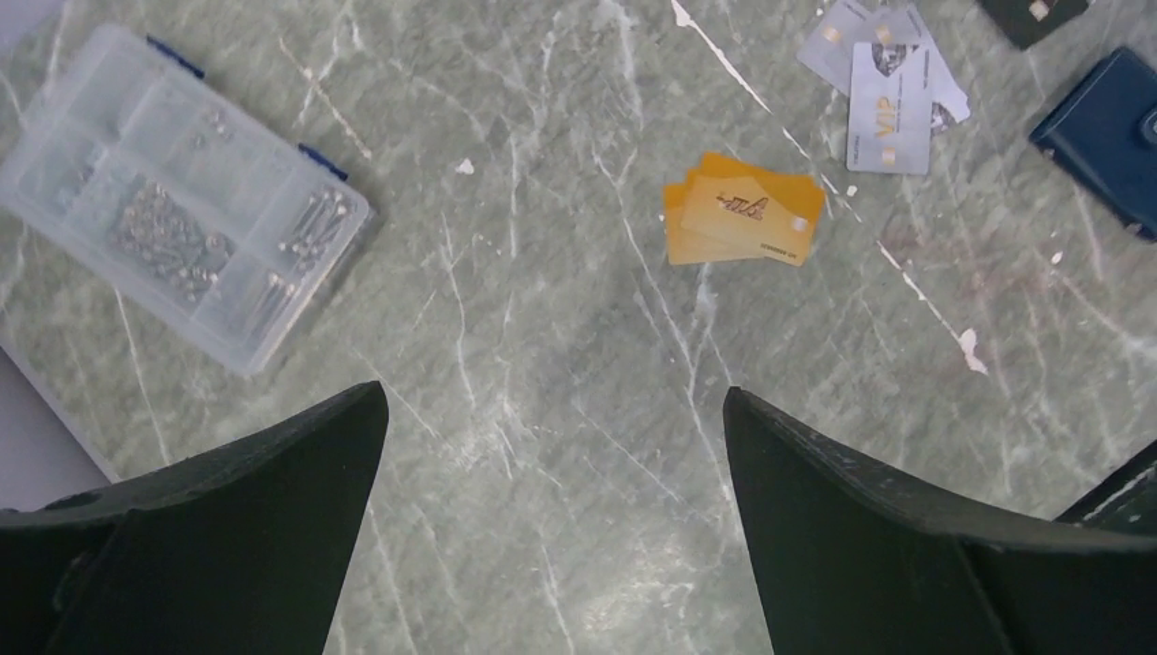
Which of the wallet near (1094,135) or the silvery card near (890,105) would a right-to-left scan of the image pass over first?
the wallet
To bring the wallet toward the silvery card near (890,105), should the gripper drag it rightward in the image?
no
